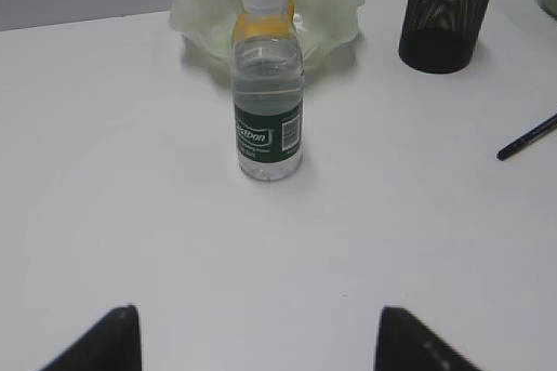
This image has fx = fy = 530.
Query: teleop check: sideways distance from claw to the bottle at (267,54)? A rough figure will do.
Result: 13 millimeters right
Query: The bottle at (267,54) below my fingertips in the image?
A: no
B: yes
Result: A
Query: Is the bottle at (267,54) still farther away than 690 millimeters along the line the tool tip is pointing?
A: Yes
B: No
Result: B
